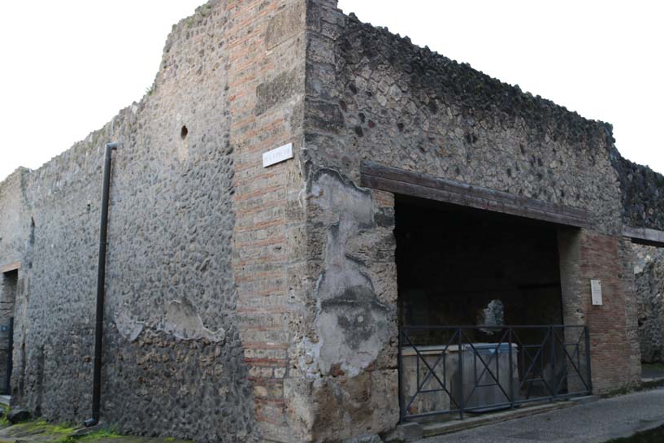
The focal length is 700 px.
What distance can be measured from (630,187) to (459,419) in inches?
195

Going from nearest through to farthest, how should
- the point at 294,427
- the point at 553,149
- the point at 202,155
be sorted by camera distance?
the point at 294,427 → the point at 202,155 → the point at 553,149

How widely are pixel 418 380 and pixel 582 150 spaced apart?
4071 millimetres

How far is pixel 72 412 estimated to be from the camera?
26.6 ft

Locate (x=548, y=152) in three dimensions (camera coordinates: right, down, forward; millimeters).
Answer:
(2453, -784, 7893)

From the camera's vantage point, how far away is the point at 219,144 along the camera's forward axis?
6.20 meters

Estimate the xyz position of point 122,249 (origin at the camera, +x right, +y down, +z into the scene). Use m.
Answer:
(-2.22, 0.29, 7.55)

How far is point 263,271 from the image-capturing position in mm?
5523

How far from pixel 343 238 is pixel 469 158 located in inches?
79.0

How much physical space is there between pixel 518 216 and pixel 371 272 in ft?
8.09

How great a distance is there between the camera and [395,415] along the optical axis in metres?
5.53

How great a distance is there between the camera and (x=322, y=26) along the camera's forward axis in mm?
5584

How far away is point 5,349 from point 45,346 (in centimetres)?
245

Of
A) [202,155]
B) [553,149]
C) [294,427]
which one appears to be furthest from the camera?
[553,149]

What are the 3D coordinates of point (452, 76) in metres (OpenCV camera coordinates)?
(1.17, -1.42, 6.80)

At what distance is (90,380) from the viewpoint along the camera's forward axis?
7788 millimetres

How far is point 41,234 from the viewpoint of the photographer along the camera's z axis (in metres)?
9.63

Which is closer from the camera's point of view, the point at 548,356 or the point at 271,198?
the point at 271,198

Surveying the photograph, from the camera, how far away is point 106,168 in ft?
26.2

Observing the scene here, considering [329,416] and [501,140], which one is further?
[501,140]

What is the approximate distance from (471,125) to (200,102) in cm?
264

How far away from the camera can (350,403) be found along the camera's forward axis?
521cm
